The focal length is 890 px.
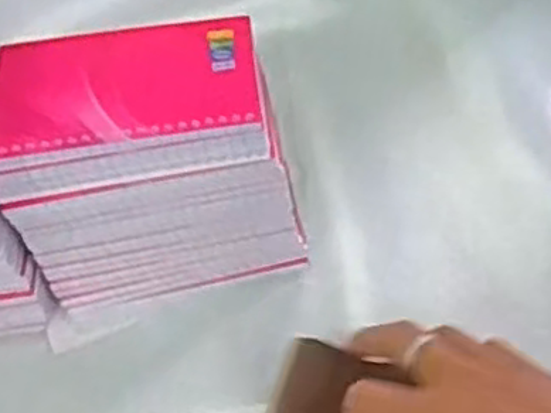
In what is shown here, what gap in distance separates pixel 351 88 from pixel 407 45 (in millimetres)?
56

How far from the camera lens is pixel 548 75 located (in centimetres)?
55.3

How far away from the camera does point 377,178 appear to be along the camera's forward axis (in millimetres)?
527

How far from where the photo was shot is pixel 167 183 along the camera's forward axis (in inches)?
17.28

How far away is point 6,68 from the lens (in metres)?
0.458

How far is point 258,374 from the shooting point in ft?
1.499

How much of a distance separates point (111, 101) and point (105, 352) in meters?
0.134

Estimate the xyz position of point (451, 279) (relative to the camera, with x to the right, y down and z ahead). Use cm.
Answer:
(9.5, 3.9, 47.7)

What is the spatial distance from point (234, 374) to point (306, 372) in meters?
0.039

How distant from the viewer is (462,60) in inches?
22.77

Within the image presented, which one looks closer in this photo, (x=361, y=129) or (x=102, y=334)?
(x=102, y=334)

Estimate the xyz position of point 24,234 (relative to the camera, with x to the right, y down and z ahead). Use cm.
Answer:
(-12.2, 1.3, 45.1)

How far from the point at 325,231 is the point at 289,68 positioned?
13.6 cm

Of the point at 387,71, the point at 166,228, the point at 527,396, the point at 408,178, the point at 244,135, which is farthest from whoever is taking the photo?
the point at 387,71

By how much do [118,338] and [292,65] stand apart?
217 millimetres

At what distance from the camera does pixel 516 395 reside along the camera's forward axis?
1.110ft

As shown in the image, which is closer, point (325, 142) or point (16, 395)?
point (16, 395)

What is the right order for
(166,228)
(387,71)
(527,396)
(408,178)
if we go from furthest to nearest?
(387,71) > (408,178) > (166,228) > (527,396)

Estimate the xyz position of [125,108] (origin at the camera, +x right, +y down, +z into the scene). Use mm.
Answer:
(-72, -48, 433)

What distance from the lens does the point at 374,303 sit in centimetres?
47.8

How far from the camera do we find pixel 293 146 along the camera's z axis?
0.548 meters

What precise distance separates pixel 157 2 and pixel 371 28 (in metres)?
0.170

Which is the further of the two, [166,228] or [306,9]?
[306,9]
